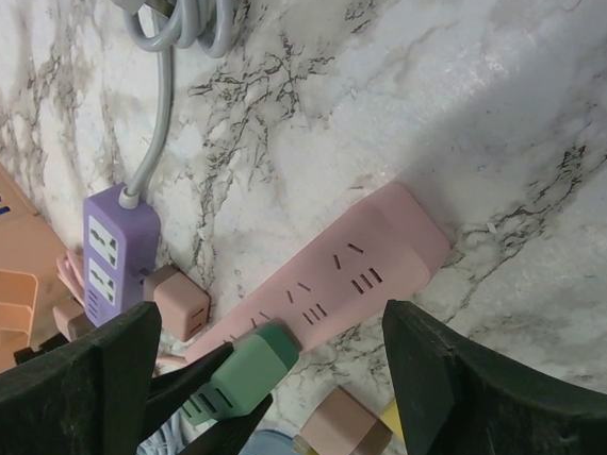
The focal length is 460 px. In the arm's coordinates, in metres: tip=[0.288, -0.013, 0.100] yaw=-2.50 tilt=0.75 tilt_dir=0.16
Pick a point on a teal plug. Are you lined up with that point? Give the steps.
Teal plug: at (263, 357)
Spot straight below the gripper: (370, 235)
Offset right in the picture ≈ -0.038 m
Offset up in the picture ≈ -0.071 m
Picture right, in the arm's axes = (cos(yaw), sin(yaw)) = (cos(-2.50), sin(-2.50)) = (-0.801, -0.598)
Picture up, in the arm's axes = (-sin(yaw), cos(yaw)) = (0.598, -0.801)
Move = offset right × picture right + offset up × picture up = -0.038 × (-0.801, -0.598) + (-0.071) × (0.598, -0.801) = (-0.012, 0.080) m
New position = tip + move = (0.288, -0.013) + (-0.012, 0.080) = (0.276, 0.067) m
Distance to move = √((-0.012)² + 0.080²) = 0.081 m
Lined up (within 0.02 m)? 0.081 ≥ 0.02, so no
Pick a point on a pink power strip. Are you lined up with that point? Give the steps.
Pink power strip: at (374, 258)
Spot straight below the gripper: (370, 235)
Offset right in the picture ≈ 0.003 m
Offset up in the picture ≈ -0.010 m
Picture right, in the arm's axes = (cos(yaw), sin(yaw)) = (cos(-2.50), sin(-2.50)) = (-0.801, -0.598)
Picture up, in the arm's axes = (-sin(yaw), cos(yaw)) = (0.598, -0.801)
Move = offset right × picture right + offset up × picture up = 0.003 × (-0.801, -0.598) + (-0.010) × (0.598, -0.801) = (-0.008, 0.006) m
New position = tip + move = (0.288, -0.013) + (-0.008, 0.006) = (0.280, -0.007) m
Distance to move = √((-0.008)² + 0.006²) = 0.010 m
Lined up (within 0.02 m)? 0.010 < 0.02, so yes
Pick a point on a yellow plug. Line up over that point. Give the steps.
Yellow plug: at (386, 418)
Spot straight below the gripper: (370, 235)
Offset right in the picture ≈ 0.007 m
Offset up in the picture ≈ -0.136 m
Picture right, in the arm's axes = (cos(yaw), sin(yaw)) = (cos(-2.50), sin(-2.50)) = (-0.801, -0.598)
Picture up, in the arm's axes = (-sin(yaw), cos(yaw)) = (0.598, -0.801)
Move = offset right × picture right + offset up × picture up = 0.007 × (-0.801, -0.598) + (-0.136) × (0.598, -0.801) = (-0.087, 0.105) m
New position = tip + move = (0.288, -0.013) + (-0.087, 0.105) = (0.201, 0.092) m
Distance to move = √((-0.087)² + 0.105²) = 0.136 m
Lined up to begin with (within 0.02 m)? 0.136 ≥ 0.02, so no
